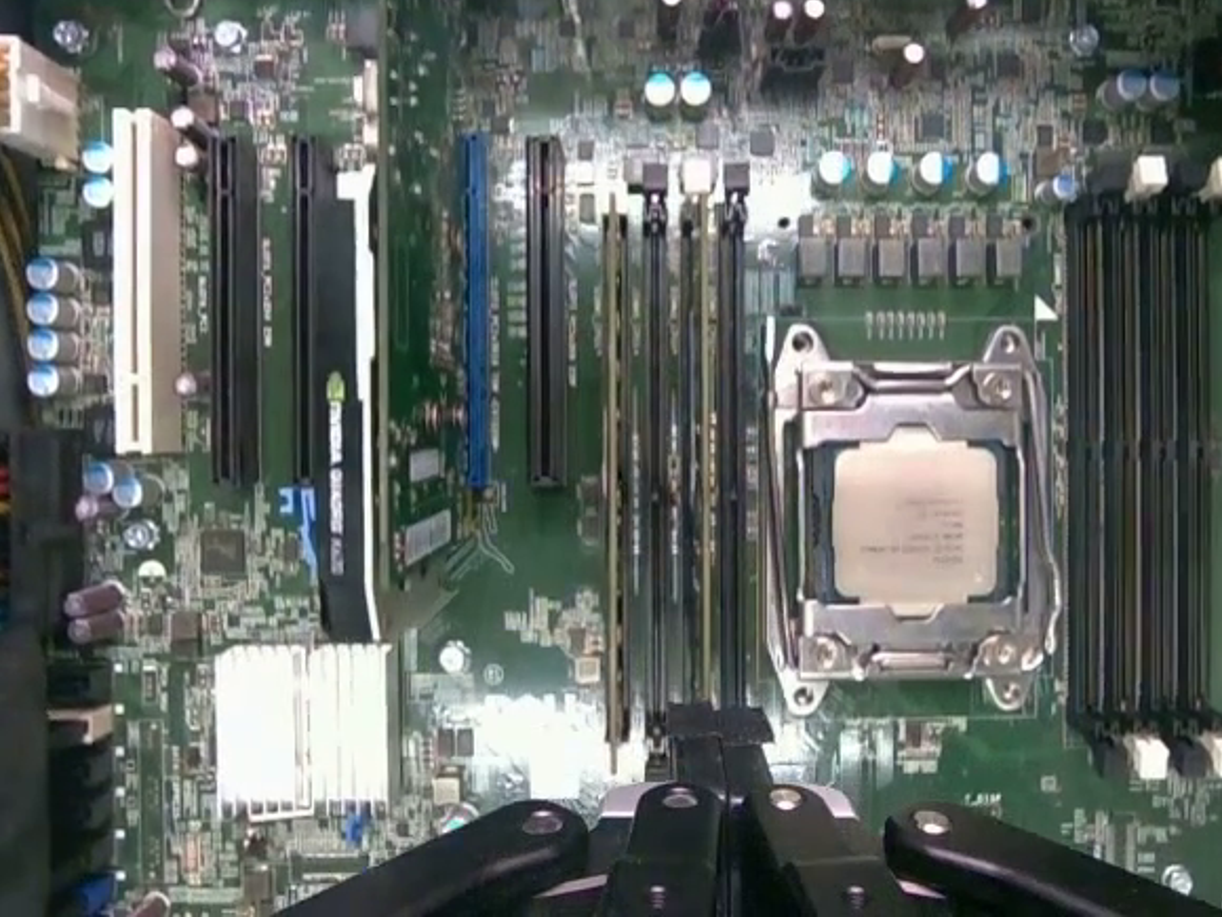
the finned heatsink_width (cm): 4.4
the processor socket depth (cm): 21.6
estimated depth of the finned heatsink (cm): 21.1
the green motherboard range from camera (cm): 22.2
